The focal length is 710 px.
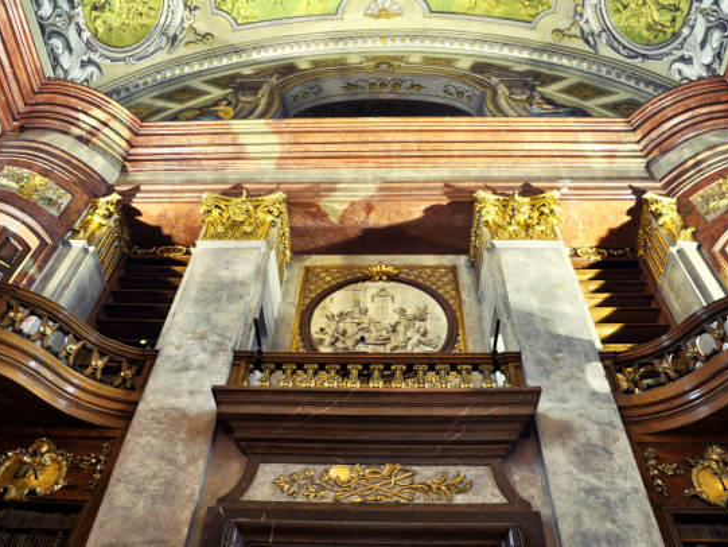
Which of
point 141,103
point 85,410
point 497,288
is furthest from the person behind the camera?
point 141,103

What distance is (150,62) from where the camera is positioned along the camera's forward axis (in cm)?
1134

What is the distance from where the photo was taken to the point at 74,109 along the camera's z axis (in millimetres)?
8632

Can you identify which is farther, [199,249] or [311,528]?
[199,249]

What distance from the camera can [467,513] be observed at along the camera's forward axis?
16.4ft

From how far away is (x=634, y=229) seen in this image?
28.7ft

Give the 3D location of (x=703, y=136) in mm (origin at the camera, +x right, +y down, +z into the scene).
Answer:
(4025, -1622, 8394)

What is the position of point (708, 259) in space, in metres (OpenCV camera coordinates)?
(3.56, -0.15, 7.31)

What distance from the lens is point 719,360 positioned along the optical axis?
5.29 m

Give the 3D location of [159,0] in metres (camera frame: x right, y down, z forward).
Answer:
(-3.33, -4.43, 11.45)

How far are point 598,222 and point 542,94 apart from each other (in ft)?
9.73

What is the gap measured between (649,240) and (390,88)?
216 inches

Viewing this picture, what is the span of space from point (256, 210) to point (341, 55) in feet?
16.7

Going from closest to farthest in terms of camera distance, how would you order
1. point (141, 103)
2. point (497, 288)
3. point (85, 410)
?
point (85, 410) → point (497, 288) → point (141, 103)

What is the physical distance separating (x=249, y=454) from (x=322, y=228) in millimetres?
3917

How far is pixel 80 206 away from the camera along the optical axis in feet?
26.5

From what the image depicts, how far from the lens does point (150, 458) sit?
5.33 m

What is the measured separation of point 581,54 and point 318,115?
4431 mm

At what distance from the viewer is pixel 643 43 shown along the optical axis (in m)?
10.9

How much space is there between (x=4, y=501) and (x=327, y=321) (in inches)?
147

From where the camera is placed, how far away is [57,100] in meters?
8.67

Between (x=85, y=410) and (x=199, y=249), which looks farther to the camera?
(x=199, y=249)

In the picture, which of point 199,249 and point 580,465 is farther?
point 199,249
